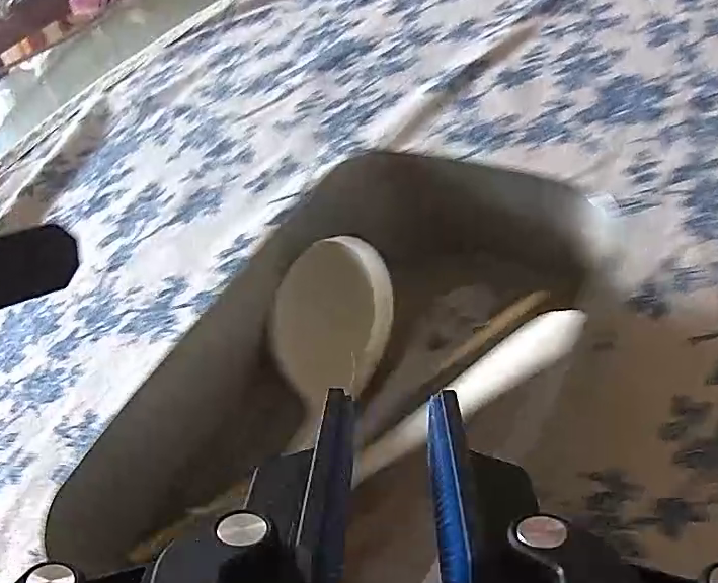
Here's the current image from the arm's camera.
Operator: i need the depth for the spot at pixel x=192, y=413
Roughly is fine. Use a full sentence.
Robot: In camera coordinates, the spot at pixel x=192, y=413 has a depth of 22 cm.
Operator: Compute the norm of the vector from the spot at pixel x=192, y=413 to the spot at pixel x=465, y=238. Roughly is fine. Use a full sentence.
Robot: The vector from the spot at pixel x=192, y=413 to the spot at pixel x=465, y=238 has a length of 13 cm.
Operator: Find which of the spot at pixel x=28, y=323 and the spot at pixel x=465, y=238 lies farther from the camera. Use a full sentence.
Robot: Comparing how far the spot at pixel x=28, y=323 and the spot at pixel x=465, y=238 are from the camera, the farther is the spot at pixel x=28, y=323.
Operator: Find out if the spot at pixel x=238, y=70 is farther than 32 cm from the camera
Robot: Yes
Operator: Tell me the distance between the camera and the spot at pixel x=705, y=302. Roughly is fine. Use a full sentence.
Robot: In this image, the depth of the spot at pixel x=705, y=302 is roughly 23 cm.
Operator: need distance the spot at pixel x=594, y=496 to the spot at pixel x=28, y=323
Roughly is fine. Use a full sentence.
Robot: Going straight from the spot at pixel x=594, y=496 to the spot at pixel x=28, y=323 covers 31 cm.
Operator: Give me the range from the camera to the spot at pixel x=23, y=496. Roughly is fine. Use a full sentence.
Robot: Relative to the camera, the spot at pixel x=23, y=496 sits at a depth of 24 cm.
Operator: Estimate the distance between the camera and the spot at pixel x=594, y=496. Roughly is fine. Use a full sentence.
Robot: In this image, the depth of the spot at pixel x=594, y=496 is roughly 19 cm.
